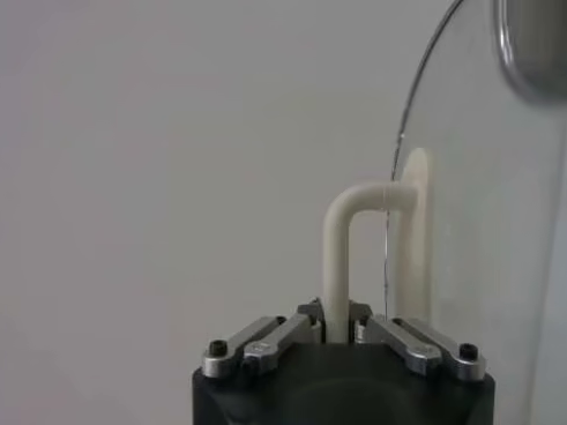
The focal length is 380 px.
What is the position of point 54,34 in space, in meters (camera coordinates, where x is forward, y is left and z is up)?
(0.593, 0.335, 0.262)

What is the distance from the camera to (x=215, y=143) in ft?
1.894

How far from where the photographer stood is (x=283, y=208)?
57.2 centimetres

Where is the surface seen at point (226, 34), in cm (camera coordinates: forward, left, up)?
(57.2, 8.2, 26.2)

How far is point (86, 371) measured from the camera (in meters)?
0.598

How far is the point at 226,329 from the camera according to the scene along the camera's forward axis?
582 mm

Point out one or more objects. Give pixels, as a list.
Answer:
- cream lid handle (345,250)

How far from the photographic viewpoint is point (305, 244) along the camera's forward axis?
570mm

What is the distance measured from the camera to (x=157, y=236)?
1.923 ft

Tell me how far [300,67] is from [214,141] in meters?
0.168

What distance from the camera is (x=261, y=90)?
0.571 m

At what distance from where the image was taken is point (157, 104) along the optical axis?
58.3cm

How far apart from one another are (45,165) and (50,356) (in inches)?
11.33

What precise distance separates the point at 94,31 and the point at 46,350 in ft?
1.582

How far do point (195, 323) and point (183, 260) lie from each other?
0.320 ft
